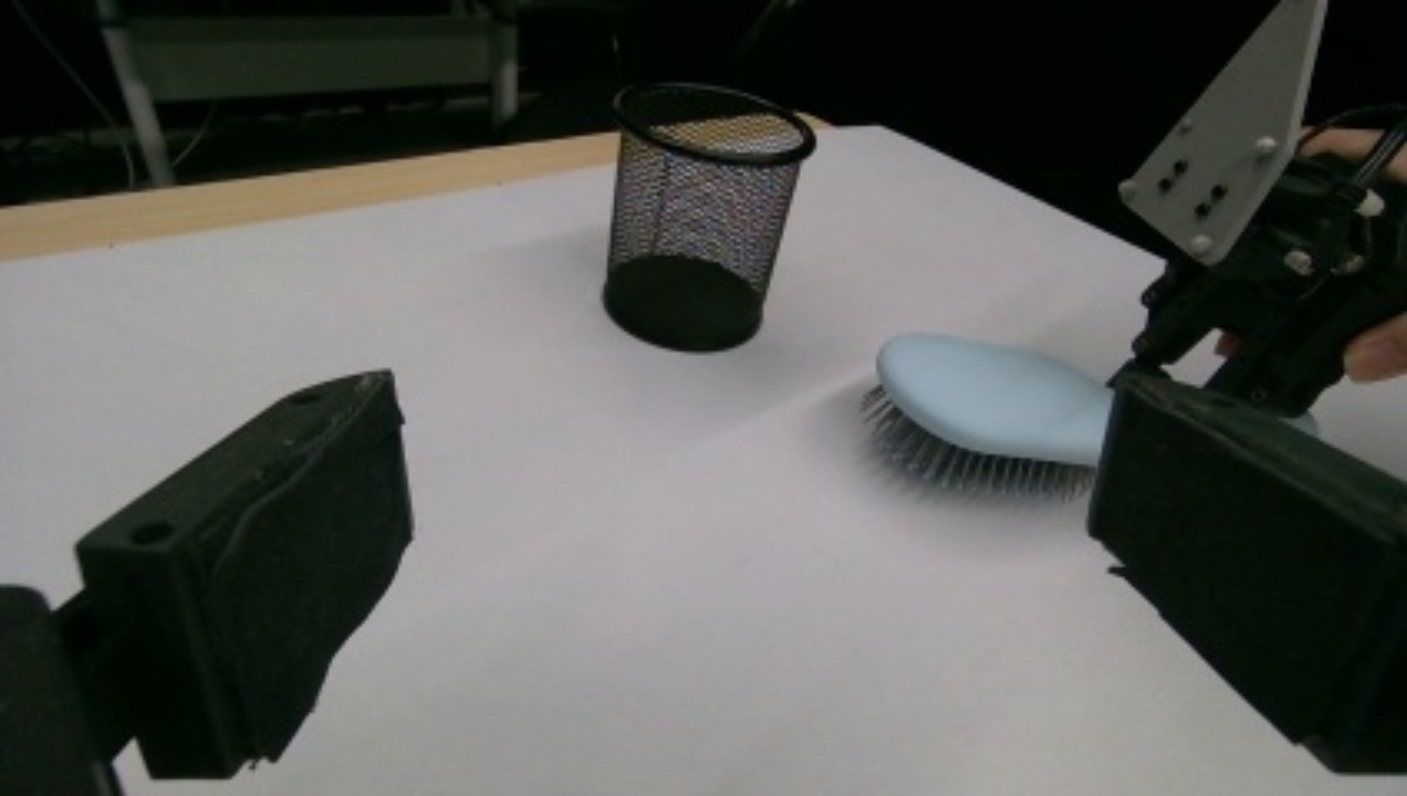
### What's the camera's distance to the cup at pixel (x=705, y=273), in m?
The depth is 0.321 m.

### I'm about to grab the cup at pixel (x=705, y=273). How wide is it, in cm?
About 7.7 cm.

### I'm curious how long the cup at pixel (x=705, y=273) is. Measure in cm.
close to 12.9 cm

